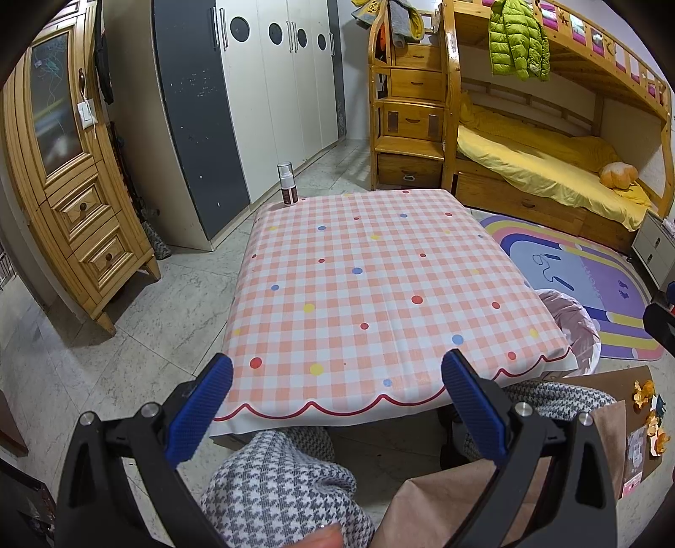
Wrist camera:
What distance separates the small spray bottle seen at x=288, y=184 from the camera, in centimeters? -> 52.0 cm or so.
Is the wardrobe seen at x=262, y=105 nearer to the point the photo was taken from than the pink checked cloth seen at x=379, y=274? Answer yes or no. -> No.
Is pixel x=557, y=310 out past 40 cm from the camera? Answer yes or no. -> Yes.
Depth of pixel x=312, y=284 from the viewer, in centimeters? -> The depth is 36.5 cm.
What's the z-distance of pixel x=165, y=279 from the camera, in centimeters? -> The depth is 107.8 cm.
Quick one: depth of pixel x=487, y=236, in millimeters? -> Close to 432 mm.
